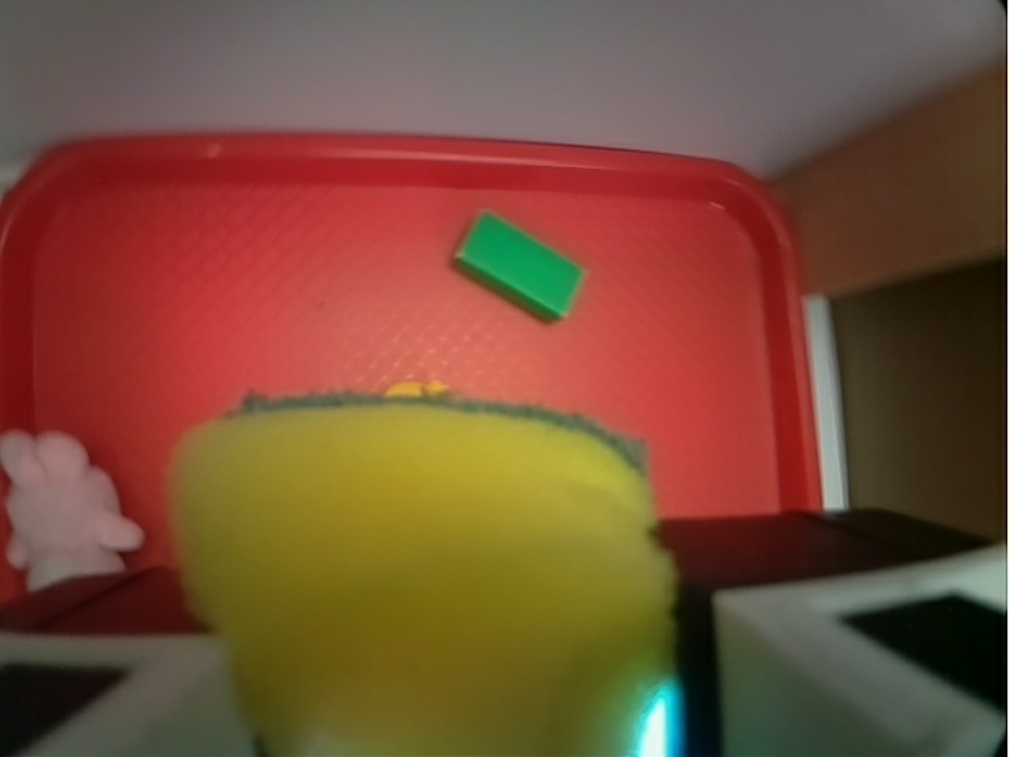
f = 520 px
<question>How much distance separates the camera from the green block?</question>
<answer>0.247 m</answer>
<question>how wide the green block is?</question>
<answer>0.030 m</answer>
<question>Camera-wise, the pink plush rabbit or the red tray, which is closer?</question>
<answer>The pink plush rabbit</answer>
<question>Measure the green block for me, longest side.</question>
<answer>0.060 m</answer>
